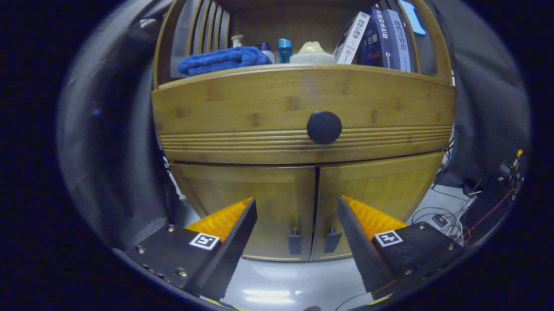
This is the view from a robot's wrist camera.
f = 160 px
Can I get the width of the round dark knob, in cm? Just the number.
4
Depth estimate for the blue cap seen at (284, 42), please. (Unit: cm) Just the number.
40
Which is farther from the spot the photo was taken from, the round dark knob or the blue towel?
blue towel
